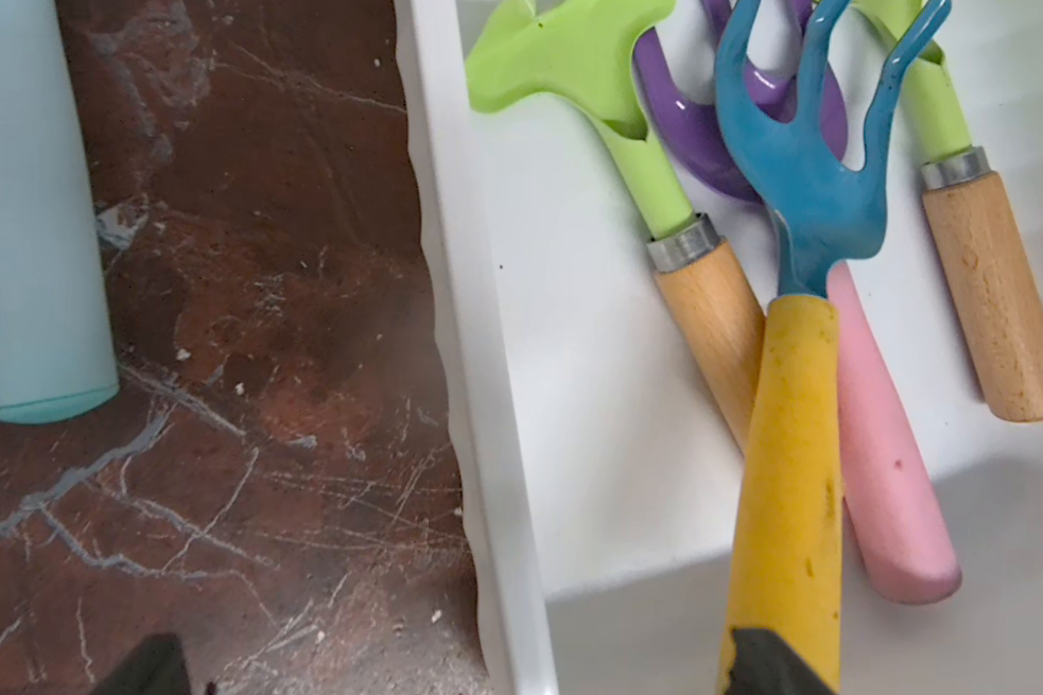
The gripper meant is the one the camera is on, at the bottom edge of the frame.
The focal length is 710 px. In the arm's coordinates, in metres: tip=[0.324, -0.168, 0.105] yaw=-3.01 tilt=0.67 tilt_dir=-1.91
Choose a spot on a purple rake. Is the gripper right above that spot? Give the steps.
Purple rake: at (887, 469)
Spot straight below the gripper: (334, 519)
Error right in the image ≈ 0.160 m
Error up in the image ≈ 0.008 m
Image right, in the arm's axes = (cos(yaw), sin(yaw)) = (cos(-3.01), sin(-3.01)) = (-0.991, -0.131)
Image up, in the arm's axes = (-sin(yaw), cos(yaw)) = (0.131, -0.991)
Move = error right × image right + error up × image up = 0.160 × (-0.991, -0.131) + 0.008 × (0.131, -0.991) = (-0.158, -0.029) m
Goal = tip + move = (0.324, -0.168) + (-0.158, -0.029) = (0.166, -0.197) m
Length of the move = √((-0.158)² + (-0.029)²) = 0.161 m
Lined up (within 0.02 m)? 0.161 ≥ 0.02, so no
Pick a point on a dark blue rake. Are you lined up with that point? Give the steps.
Dark blue rake: at (796, 426)
Spot straight below the gripper: (334, 519)
Error right in the image ≈ 0.107 m
Error up in the image ≈ 0.023 m
Image right, in the arm's axes = (cos(yaw), sin(yaw)) = (cos(-3.01), sin(-3.01)) = (-0.991, -0.131)
Image up, in the arm's axes = (-sin(yaw), cos(yaw)) = (0.131, -0.991)
Move = error right × image right + error up × image up = 0.107 × (-0.991, -0.131) + 0.023 × (0.131, -0.991) = (-0.103, -0.037) m
Goal = tip + move = (0.324, -0.168) + (-0.103, -0.037) = (0.221, -0.205) m
Length of the move = √((-0.103)² + (-0.037)²) = 0.109 m
Lined up (within 0.02 m)? 0.109 ≥ 0.02, so no
